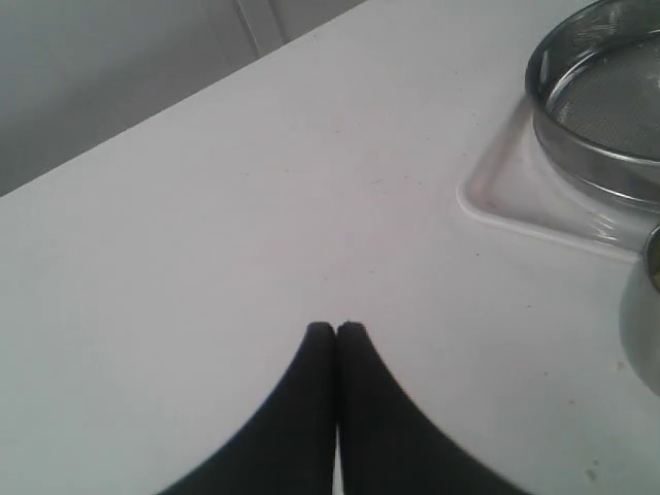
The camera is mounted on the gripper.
**L/R offset to the small shiny steel cup at (x=640, y=303) from the tips?
a. 4.8 inches to the right
b. 4.8 inches to the left**
a. 4.8 inches to the right

**How far in front of the end effector tip, along its axis, is the small shiny steel cup at (x=640, y=303)?
a. 3.1 inches
b. 5.0 inches**
a. 3.1 inches

